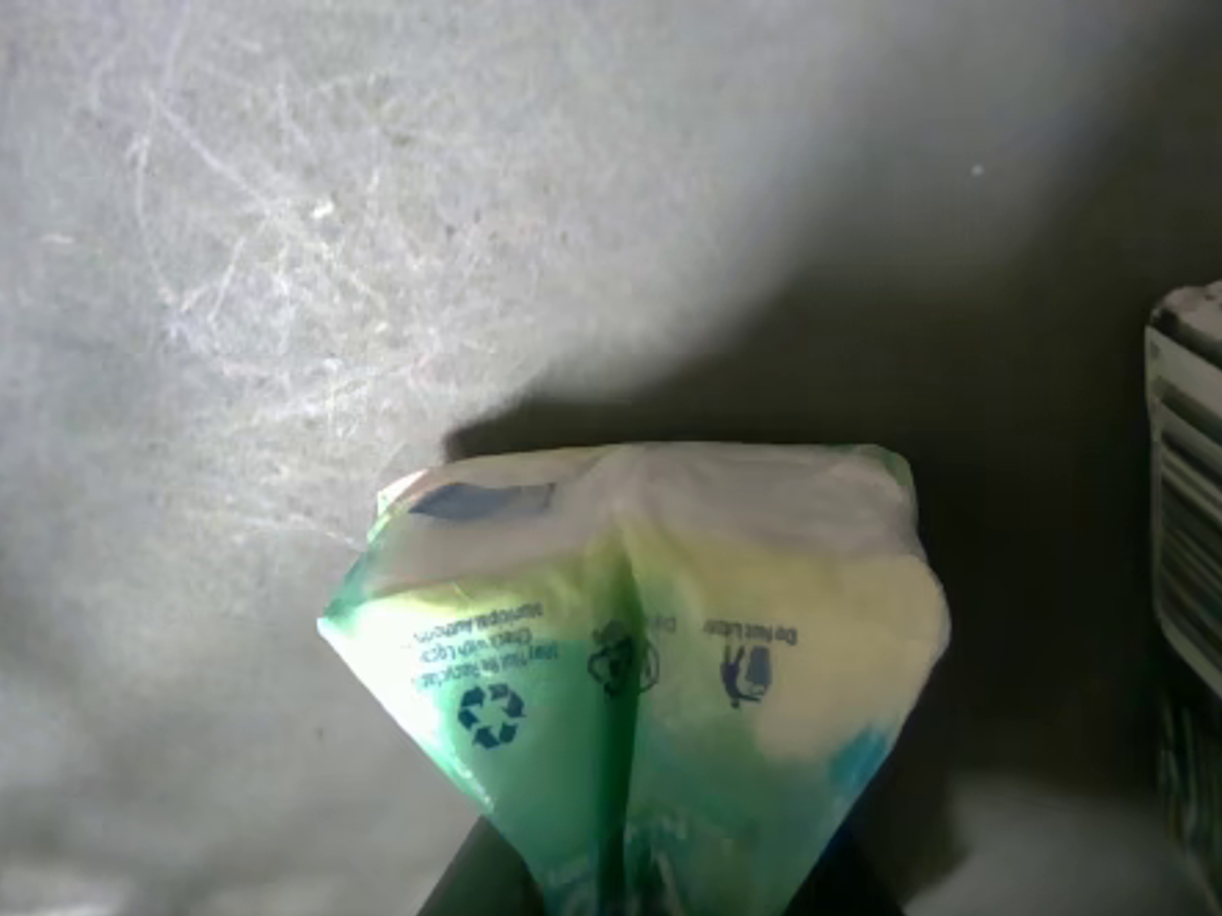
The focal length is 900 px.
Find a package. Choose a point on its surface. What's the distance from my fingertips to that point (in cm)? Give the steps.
Where the fingertips would meet: at (628, 814), depth: about 9.5 cm
Package: at (635, 619), depth: about 6.8 cm
Forward = object depth - fingertip depth = 6.8 - 9.5 = -2.7 cm
Right of the fingertips: about 0.1 cm
Down from the fingertips: about -2.5 cm
Distance = sqrt(forward^2 + right^2 + down^2) = sqrt((-2.7)^2 + 0.1^2 + (-2.5)^2) = 3.7 cm
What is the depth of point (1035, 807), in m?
0.107
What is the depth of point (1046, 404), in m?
0.085
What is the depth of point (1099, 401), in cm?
8.4
